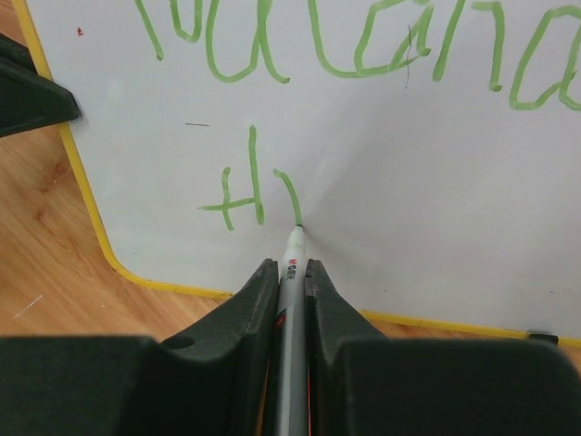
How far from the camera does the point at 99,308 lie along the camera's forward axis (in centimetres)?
26.9

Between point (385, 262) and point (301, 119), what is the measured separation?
8.2 cm

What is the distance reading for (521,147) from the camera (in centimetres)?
15.1

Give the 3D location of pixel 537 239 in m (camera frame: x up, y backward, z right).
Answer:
(-0.010, -0.171, 0.110)

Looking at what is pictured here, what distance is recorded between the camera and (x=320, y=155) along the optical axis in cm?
17.2

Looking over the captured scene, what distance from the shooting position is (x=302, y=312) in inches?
4.51

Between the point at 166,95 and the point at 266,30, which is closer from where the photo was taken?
the point at 266,30

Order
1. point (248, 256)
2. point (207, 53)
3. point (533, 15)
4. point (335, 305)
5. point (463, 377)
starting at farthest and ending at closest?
point (248, 256) > point (207, 53) > point (533, 15) > point (335, 305) > point (463, 377)

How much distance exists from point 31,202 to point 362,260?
0.25m

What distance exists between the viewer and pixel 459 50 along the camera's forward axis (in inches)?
5.41

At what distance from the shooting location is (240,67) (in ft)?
0.52

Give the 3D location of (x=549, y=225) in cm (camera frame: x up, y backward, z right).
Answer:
(-0.3, -16.6, 11.3)

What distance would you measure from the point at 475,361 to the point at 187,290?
0.22 m

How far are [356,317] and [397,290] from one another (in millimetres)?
121

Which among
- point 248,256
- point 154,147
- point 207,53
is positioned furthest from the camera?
point 248,256

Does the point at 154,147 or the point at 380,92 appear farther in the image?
the point at 154,147

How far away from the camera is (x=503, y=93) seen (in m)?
0.14

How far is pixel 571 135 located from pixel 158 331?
9.65 inches

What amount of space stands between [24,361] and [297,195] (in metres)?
0.15

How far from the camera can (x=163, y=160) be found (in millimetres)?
191

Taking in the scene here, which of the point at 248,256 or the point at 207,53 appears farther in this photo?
the point at 248,256

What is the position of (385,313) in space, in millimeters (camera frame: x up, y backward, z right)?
(-52, -214, 52)

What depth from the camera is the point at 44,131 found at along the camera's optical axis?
320 mm
